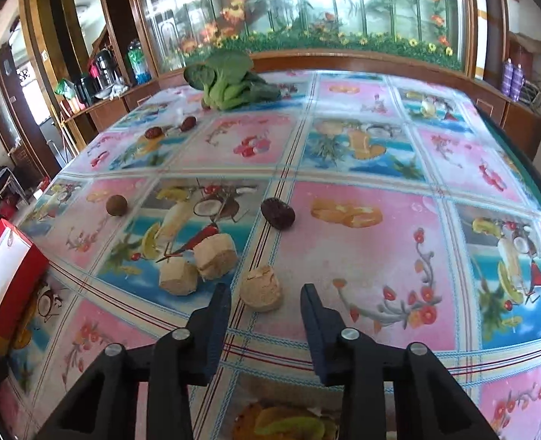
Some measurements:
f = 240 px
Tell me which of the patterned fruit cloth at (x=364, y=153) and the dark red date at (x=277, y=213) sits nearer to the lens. The dark red date
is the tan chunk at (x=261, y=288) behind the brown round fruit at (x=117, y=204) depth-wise No
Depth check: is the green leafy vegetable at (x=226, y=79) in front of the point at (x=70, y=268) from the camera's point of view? No
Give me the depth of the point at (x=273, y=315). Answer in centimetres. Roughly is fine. Roughly 12 cm
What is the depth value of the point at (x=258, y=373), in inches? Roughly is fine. Roughly 4 in
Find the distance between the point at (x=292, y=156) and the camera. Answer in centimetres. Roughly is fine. Roughly 23 cm
